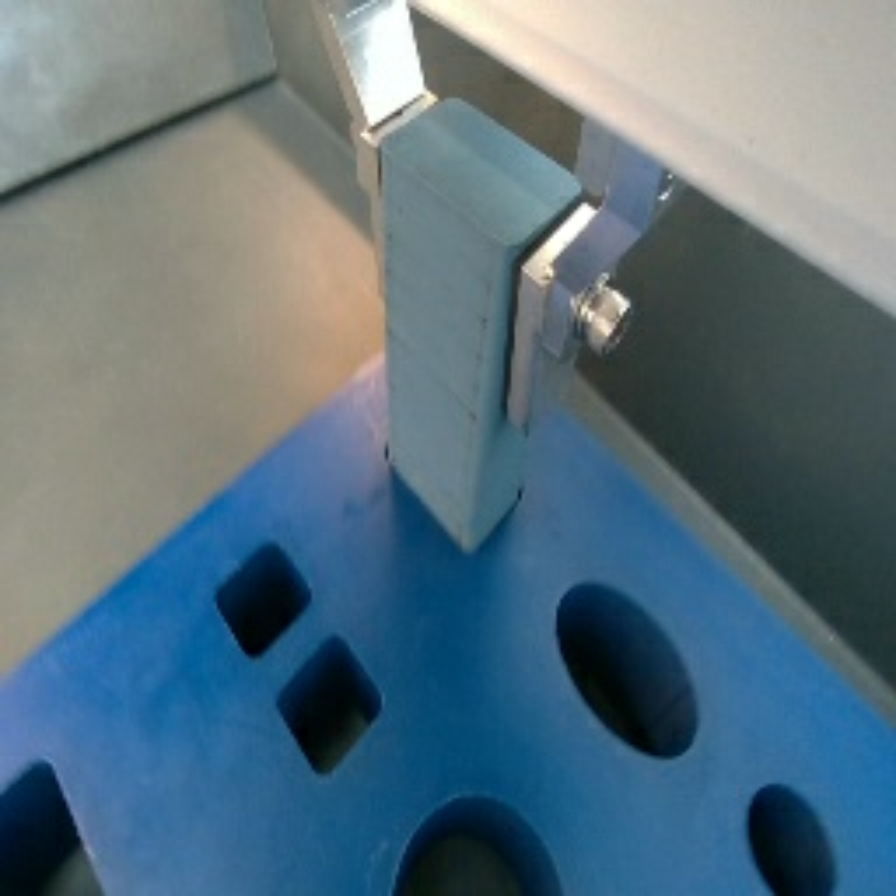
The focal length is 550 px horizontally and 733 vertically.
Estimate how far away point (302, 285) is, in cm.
29.8
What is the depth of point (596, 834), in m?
0.14
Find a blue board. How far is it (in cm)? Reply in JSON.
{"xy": [736, 771], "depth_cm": 14.6}
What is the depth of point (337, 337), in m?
0.28
